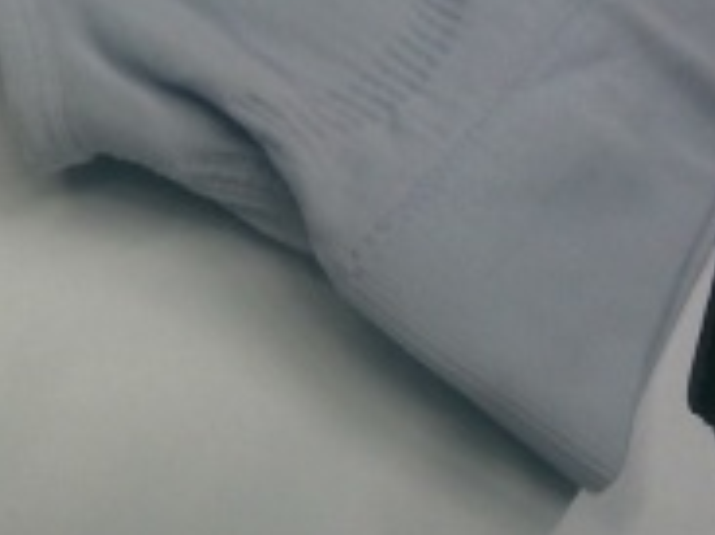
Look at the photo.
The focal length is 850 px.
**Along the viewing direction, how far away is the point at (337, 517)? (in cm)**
15.6 centimeters

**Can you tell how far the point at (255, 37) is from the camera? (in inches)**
8.0 inches

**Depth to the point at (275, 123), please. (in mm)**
175 millimeters

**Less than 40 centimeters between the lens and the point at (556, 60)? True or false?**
true

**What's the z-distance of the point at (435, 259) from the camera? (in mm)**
172 millimeters

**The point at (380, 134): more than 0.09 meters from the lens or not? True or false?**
true

